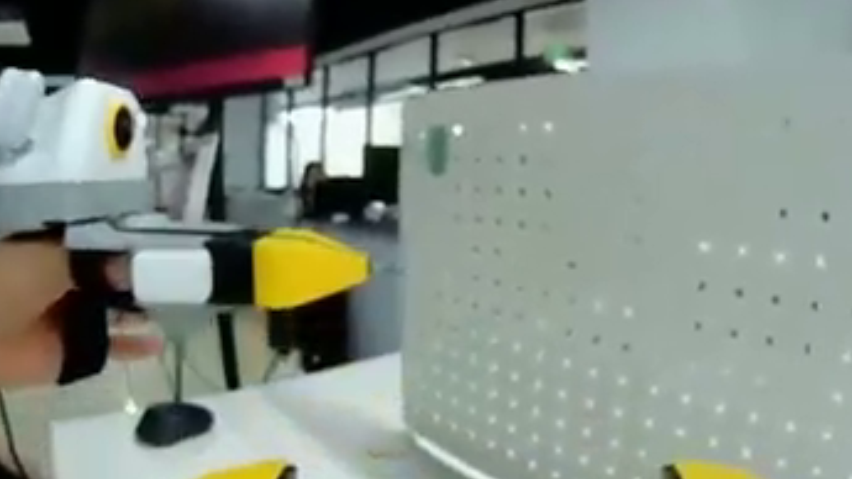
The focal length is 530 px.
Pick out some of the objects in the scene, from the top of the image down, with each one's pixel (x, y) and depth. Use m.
- green plastic hook: [438, 137], 0.481 m
- black computer mouse: [161, 425], 0.467 m

